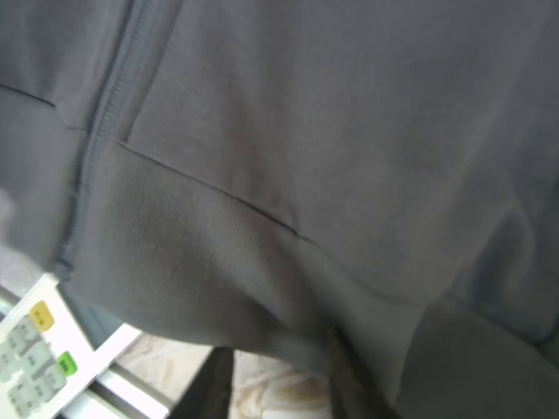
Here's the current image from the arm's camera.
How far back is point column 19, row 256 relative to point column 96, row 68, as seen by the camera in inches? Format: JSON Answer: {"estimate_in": 2.1}
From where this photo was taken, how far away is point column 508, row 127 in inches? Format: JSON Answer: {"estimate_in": 3.2}
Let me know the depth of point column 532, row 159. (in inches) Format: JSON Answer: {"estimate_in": 3.2}
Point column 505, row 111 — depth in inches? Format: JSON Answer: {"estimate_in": 3.1}
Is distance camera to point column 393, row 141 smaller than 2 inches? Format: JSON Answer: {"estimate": false}
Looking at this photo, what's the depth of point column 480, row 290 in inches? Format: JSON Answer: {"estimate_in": 3.4}
